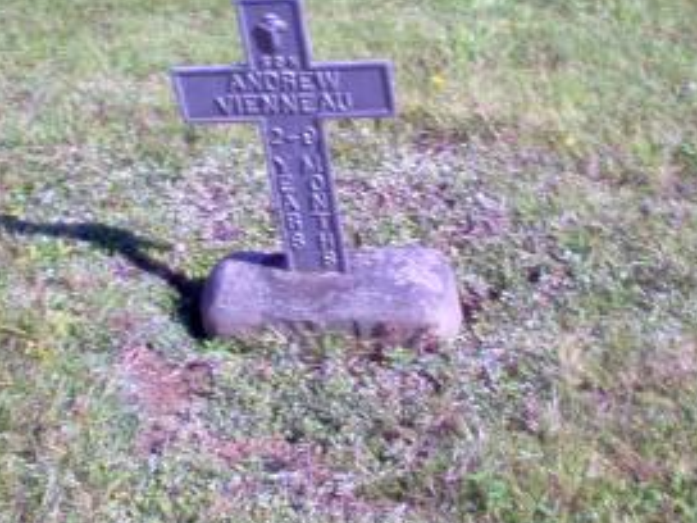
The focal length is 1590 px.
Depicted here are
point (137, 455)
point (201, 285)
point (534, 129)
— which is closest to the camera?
point (137, 455)

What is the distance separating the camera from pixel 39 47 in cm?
625

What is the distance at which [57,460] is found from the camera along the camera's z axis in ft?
12.2

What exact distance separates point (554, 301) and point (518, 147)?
1003 mm

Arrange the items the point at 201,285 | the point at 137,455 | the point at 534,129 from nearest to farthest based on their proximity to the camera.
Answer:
the point at 137,455 < the point at 201,285 < the point at 534,129

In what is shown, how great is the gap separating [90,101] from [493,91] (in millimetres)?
1419

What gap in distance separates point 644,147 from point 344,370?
1617mm

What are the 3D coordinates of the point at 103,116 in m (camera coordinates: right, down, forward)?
(-0.84, -0.50, 5.45)

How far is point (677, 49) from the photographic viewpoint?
607cm

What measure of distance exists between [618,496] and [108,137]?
2.38m

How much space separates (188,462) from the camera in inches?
147

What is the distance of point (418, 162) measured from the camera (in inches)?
199

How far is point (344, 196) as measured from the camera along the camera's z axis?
483 centimetres

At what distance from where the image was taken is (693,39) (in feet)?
20.4

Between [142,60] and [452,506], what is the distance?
2.94 metres

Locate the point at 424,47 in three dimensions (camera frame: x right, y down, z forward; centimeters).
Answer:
(29, -82, 606)

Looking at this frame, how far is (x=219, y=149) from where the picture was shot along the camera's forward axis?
519cm

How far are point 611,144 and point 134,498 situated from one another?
88.8 inches

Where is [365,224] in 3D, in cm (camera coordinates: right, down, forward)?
(5, -11, 465)

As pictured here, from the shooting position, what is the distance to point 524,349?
4.08 m

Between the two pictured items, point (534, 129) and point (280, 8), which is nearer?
point (280, 8)

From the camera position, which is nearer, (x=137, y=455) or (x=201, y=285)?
(x=137, y=455)
